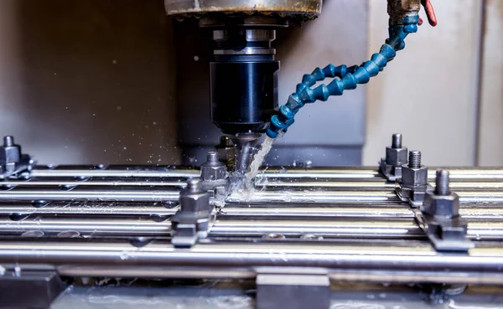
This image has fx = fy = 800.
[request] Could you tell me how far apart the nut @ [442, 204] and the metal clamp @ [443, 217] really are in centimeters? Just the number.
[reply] 1.1
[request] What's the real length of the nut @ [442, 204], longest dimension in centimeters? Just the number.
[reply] 3.1
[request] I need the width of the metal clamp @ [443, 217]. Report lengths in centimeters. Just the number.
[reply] 3.7
